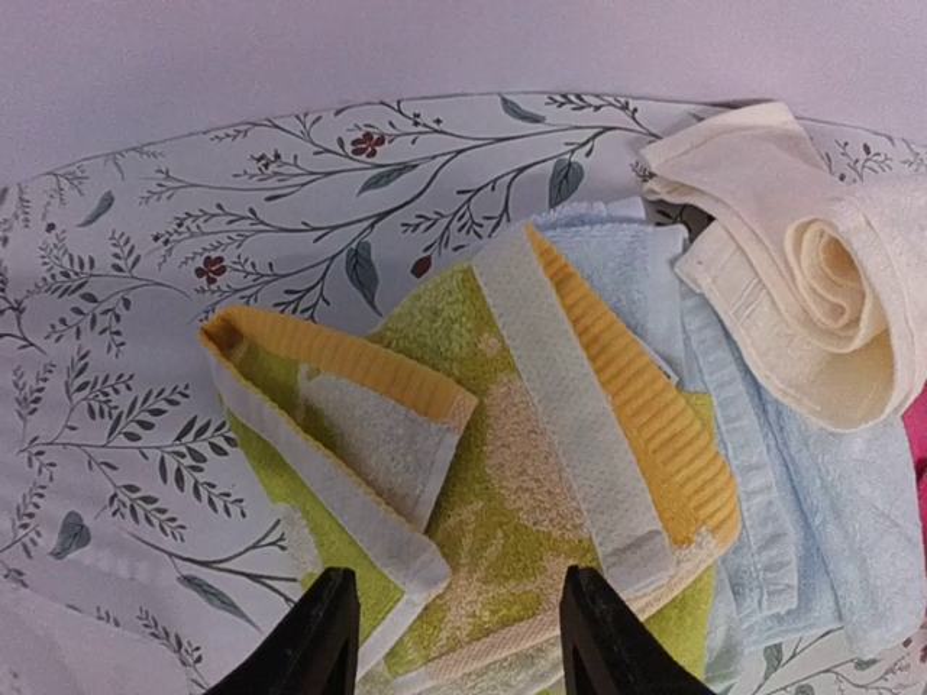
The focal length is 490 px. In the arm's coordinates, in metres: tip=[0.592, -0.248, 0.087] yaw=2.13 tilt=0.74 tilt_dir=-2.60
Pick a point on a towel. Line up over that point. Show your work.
Towel: at (808, 261)
Spot straight below the gripper: (458, 565)
Gap right in the picture ≈ 0.122 m
Gap up in the picture ≈ 0.090 m
Picture right, in the arm's axes = (cos(yaw), sin(yaw)) = (cos(2.13), sin(2.13)) = (-0.531, 0.848)
Picture up, in the arm's axes = (-sin(yaw), cos(yaw)) = (-0.848, -0.531)
Move = gap right × picture right + gap up × picture up = 0.122 × (-0.531, 0.848) + 0.090 × (-0.848, -0.531) = (-0.141, 0.056) m
Target = tip + move = (0.592, -0.248) + (-0.141, 0.056) = (0.451, -0.192) m
Length of the move = √((-0.141)² + 0.056²) = 0.152 m
Lined up already (within 0.02 m)? 0.152 ≥ 0.02, so no
